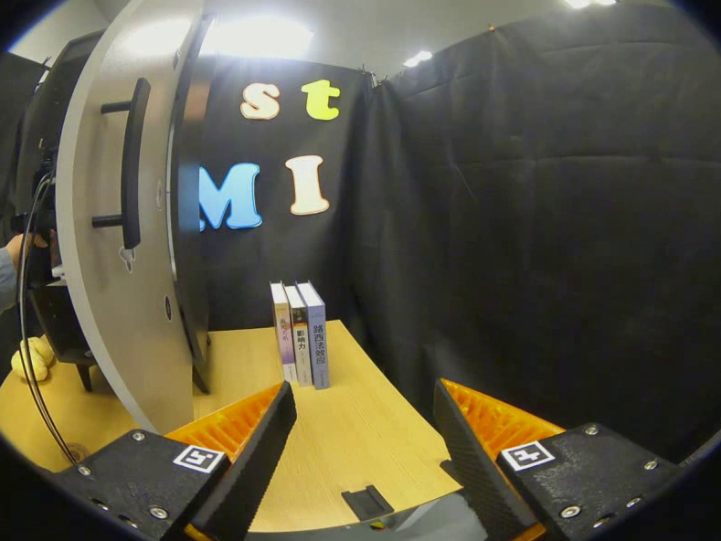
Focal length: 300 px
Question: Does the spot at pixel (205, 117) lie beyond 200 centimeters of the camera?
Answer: nope

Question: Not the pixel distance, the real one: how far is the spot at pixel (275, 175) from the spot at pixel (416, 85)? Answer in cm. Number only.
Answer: 74.5

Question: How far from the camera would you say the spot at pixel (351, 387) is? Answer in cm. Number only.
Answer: 65.8

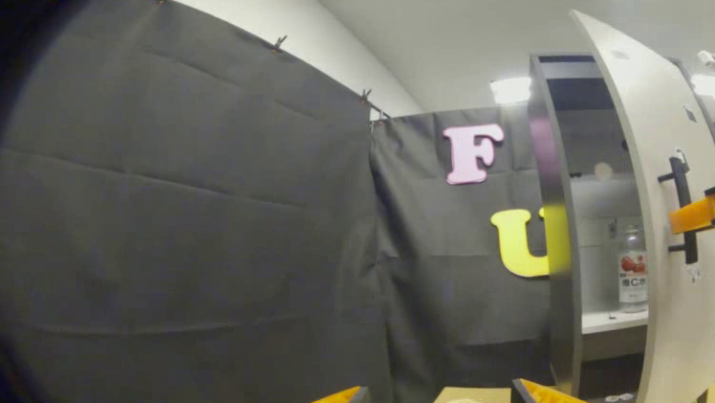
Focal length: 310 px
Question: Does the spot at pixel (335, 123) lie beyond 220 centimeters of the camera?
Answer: nope

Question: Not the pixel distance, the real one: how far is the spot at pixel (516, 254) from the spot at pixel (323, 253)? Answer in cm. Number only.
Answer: 74.4

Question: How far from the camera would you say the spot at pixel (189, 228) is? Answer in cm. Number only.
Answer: 68.0

